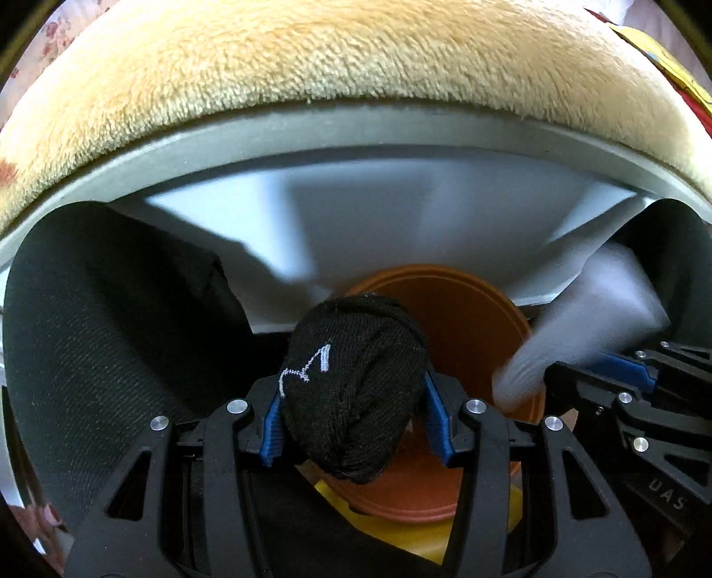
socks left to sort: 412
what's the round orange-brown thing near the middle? it's an open round container, like a tub or bucket.
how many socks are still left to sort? 412 socks
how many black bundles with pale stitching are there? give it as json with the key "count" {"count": 1}
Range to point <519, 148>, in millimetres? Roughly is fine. about 97 mm
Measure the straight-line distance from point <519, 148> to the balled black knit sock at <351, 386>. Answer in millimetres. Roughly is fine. about 120 mm
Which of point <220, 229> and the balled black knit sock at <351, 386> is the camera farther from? point <220, 229>
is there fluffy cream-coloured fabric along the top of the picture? yes, there's fluffy cream fabric across the top.
